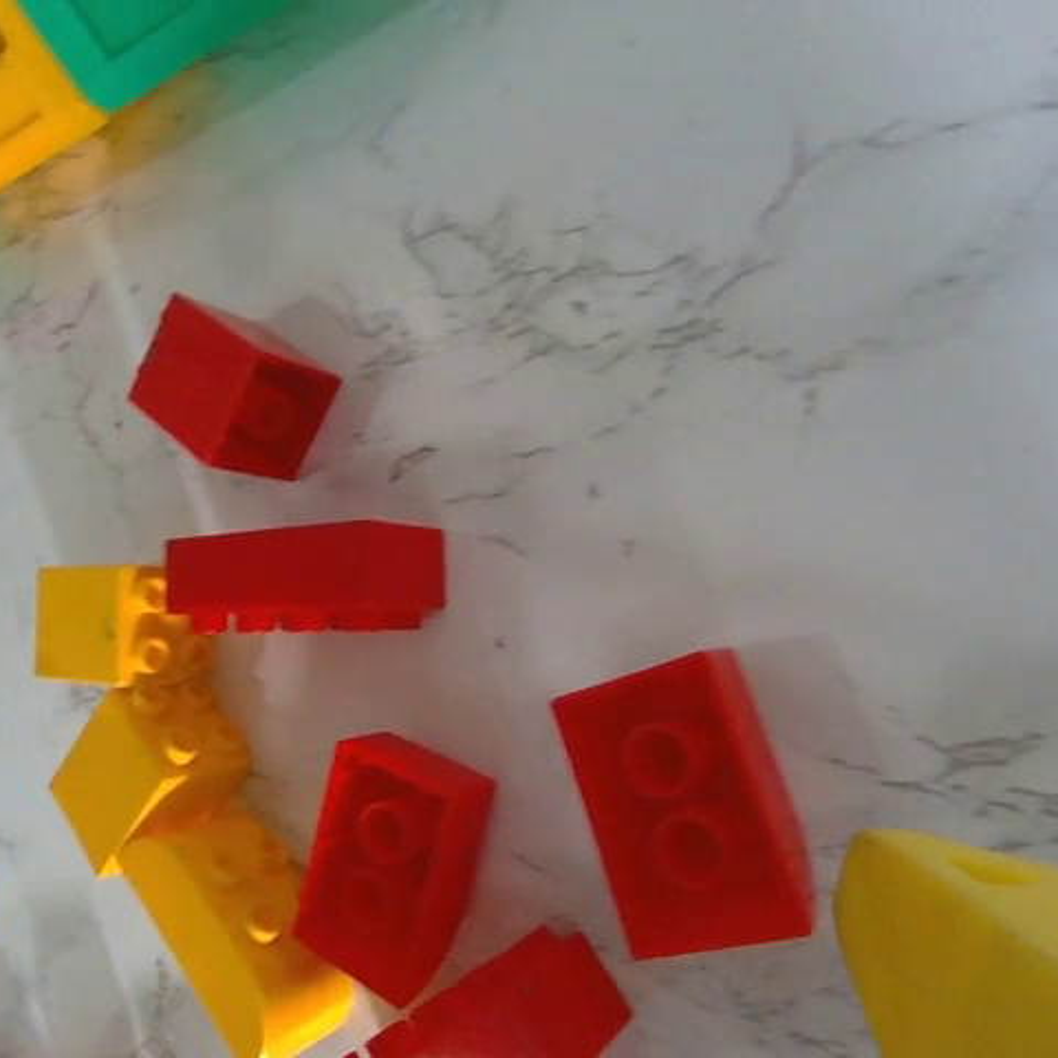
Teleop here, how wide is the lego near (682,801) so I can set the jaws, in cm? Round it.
3
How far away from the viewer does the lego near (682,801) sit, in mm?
153
